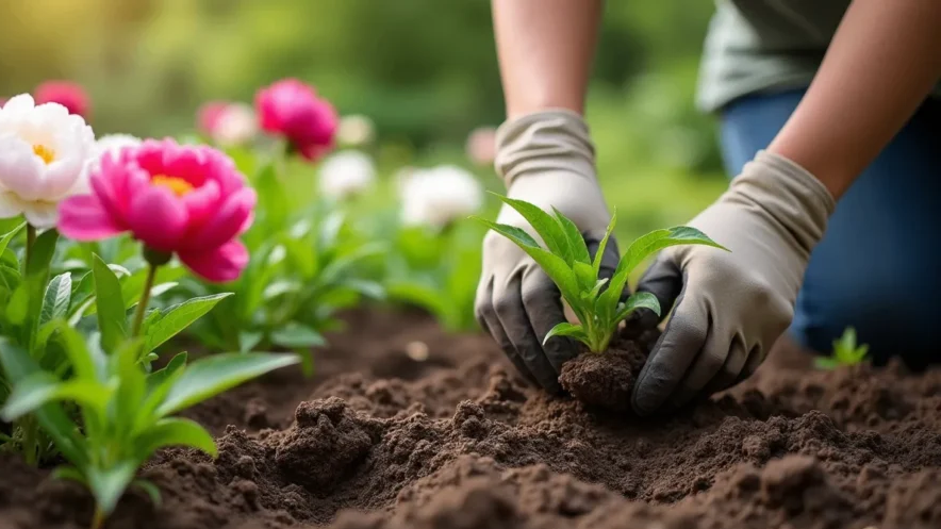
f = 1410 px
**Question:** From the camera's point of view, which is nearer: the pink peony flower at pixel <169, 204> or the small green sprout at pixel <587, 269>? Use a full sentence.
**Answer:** Of the pink peony flower at pixel <169, 204> and the small green sprout at pixel <587, 269>, the lower depth value goes to the pink peony flower.

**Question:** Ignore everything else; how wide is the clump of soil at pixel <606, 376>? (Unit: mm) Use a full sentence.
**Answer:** Side to side, the width of the clump of soil at pixel <606, 376> is about 62 mm.

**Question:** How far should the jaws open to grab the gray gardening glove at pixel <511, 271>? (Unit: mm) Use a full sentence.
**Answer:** The gray gardening glove at pixel <511, 271> is approximately 101 mm in width.

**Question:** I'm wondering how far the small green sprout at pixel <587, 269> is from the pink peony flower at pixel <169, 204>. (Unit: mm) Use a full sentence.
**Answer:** The estimated distance from the small green sprout at pixel <587, 269> to the pink peony flower at pixel <169, 204> is 318 mm.

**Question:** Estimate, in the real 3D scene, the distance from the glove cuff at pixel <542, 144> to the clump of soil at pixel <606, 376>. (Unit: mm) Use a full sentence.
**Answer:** A straight line from the glove cuff at pixel <542, 144> to the clump of soil at pixel <606, 376> would be 247 mm long.

